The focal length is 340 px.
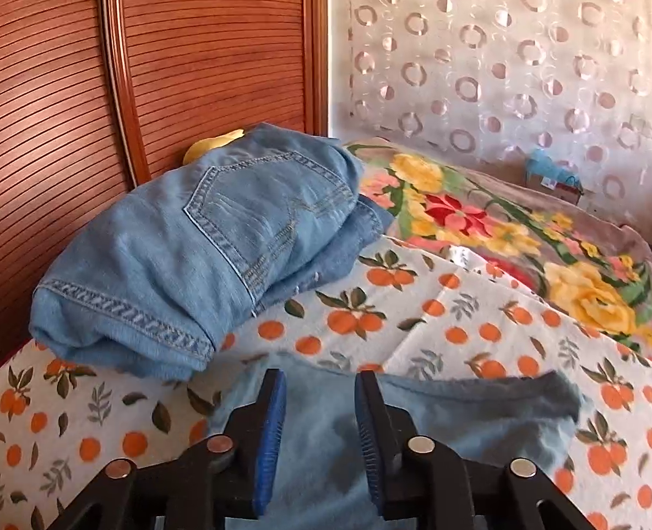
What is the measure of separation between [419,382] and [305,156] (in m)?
0.190

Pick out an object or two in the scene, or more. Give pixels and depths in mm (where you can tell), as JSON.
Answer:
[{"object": "floral blanket", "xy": [542, 249], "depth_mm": 814}, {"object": "wooden slatted doors", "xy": [47, 73]}]

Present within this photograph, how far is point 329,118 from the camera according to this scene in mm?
2211

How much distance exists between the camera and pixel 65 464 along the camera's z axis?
14.1 centimetres

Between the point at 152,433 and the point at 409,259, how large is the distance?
0.821 ft

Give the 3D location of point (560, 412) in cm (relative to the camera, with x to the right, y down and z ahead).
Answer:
(13.5, 8.0, 14.7)

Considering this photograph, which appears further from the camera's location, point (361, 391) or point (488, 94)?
point (488, 94)

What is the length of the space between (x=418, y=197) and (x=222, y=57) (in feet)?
2.286

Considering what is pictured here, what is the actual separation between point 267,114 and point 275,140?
86.9 centimetres

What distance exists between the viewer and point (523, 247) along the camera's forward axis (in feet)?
2.697

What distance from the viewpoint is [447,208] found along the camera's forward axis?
3.109ft

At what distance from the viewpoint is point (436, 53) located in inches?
62.68

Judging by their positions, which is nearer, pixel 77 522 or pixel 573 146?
pixel 77 522

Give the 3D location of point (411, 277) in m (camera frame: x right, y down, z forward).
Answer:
(0.073, 0.010, 0.286)

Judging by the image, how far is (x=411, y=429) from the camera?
3.22 inches

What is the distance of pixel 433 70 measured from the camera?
1.660m

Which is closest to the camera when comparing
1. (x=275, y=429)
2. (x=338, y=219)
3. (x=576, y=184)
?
(x=275, y=429)

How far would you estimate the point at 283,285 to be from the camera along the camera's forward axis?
0.840 ft
